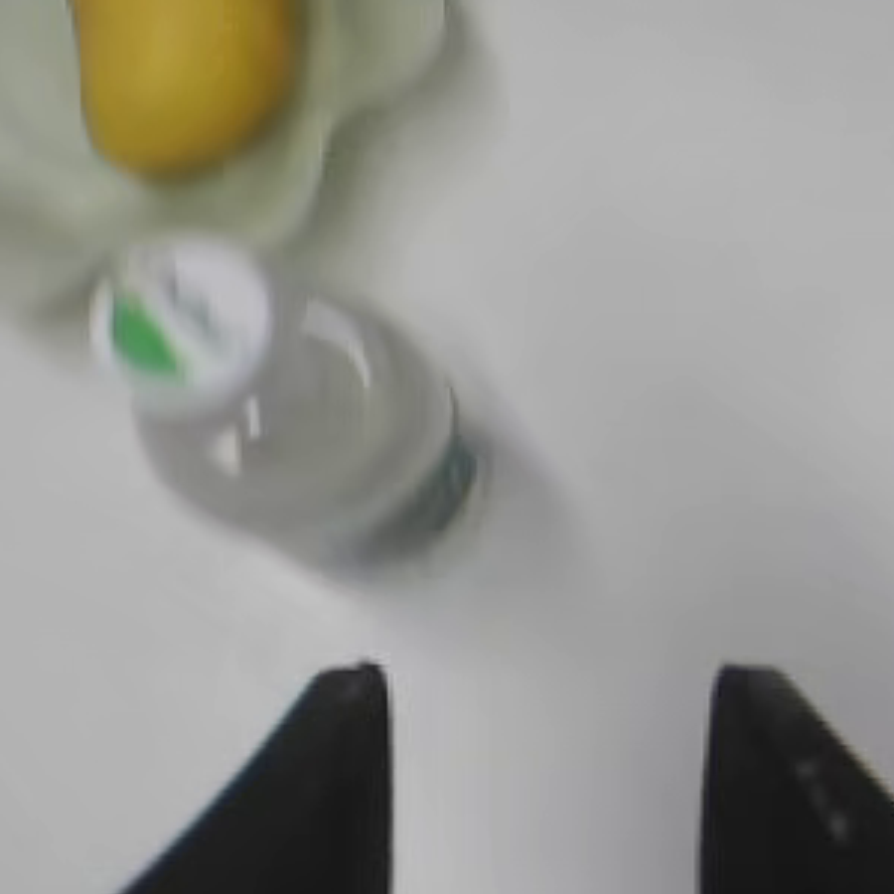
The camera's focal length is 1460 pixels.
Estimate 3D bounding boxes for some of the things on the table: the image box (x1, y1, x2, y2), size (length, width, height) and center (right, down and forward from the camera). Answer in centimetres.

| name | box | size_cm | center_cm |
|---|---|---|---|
| clear plastic bottle | [92, 238, 477, 566] | [5.5, 3.7, 16.7] | [-2.4, 0.3, 31.6] |

